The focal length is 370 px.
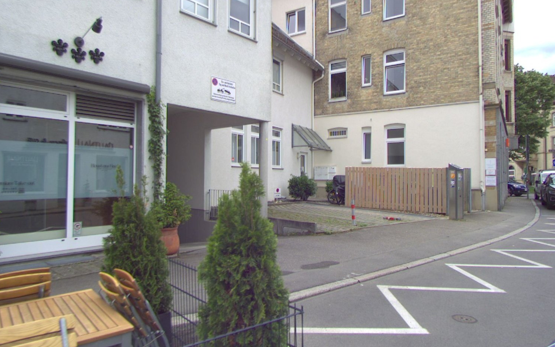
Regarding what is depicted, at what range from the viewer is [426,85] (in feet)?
53.6

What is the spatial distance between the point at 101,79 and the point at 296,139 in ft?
39.4

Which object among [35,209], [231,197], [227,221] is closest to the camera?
[35,209]

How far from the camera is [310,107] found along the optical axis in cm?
1898

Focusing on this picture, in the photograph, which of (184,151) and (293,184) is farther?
(293,184)

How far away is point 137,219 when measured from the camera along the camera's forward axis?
712 centimetres

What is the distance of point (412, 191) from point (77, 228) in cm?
1089

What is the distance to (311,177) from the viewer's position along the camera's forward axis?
19.1m

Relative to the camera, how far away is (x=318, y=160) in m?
19.1

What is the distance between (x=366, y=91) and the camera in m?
17.8

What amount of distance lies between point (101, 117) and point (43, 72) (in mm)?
1249

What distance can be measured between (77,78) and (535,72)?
42.7 meters

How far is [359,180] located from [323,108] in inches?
226

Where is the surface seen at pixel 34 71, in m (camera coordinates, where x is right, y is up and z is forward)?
(-3.80, 1.54, 5.57)

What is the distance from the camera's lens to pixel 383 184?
13888 millimetres

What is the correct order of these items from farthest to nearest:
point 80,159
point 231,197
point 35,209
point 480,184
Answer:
1. point 480,184
2. point 231,197
3. point 35,209
4. point 80,159

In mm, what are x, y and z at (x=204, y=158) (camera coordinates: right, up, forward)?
(-2290, 451, 11400)

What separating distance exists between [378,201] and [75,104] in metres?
10.8

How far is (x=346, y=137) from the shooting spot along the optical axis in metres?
18.3

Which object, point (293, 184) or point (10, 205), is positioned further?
point (293, 184)

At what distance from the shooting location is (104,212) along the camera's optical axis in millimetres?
7176

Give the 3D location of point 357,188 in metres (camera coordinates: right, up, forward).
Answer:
(3.07, -0.57, 14.44)

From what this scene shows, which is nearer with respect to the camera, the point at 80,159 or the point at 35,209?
the point at 80,159
